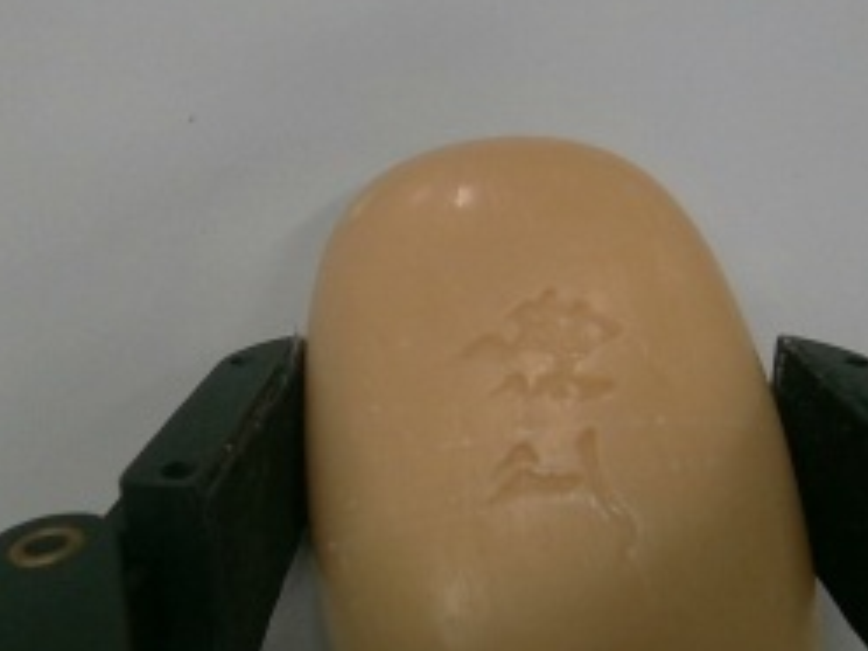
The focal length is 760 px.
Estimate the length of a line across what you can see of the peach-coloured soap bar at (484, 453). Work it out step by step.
Actual span: about 5.1 cm
Edge pixels: (313, 453), (785, 453)
Span in pixels = 785 - 313 = 472 px
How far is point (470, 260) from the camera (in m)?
0.086
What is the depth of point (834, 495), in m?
0.081
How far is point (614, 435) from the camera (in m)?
0.076
